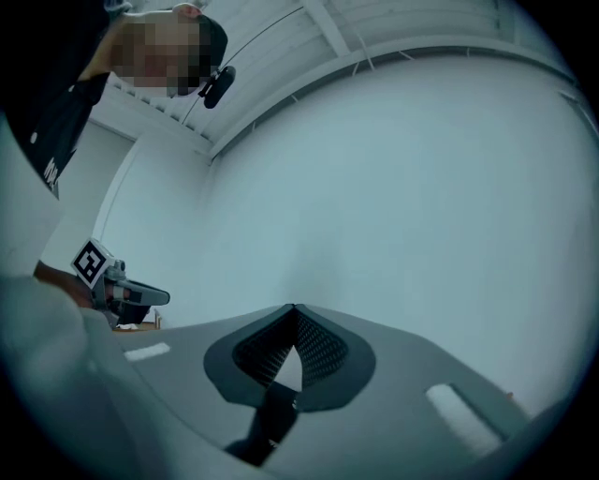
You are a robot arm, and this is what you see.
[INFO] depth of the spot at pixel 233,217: 100.0 centimetres
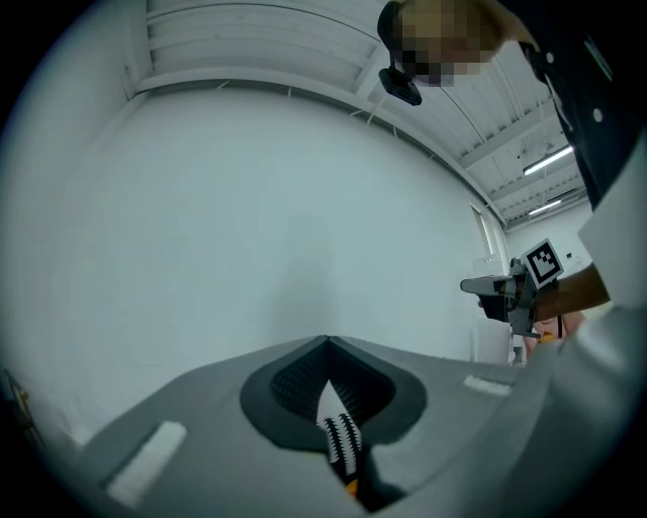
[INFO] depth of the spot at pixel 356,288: 63.2 centimetres
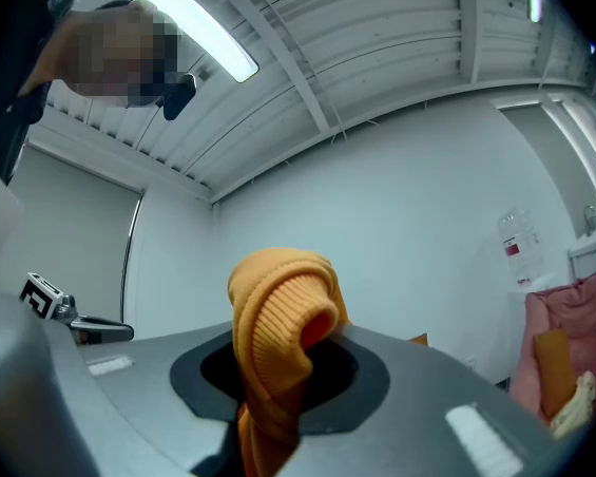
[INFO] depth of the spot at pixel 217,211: 223.7 centimetres
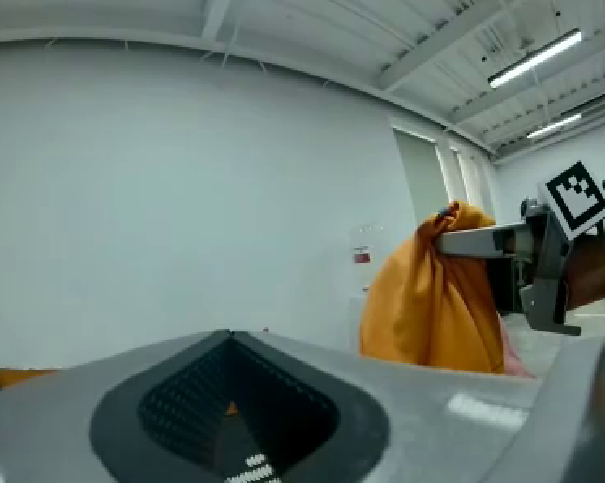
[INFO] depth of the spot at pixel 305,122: 184.1 centimetres
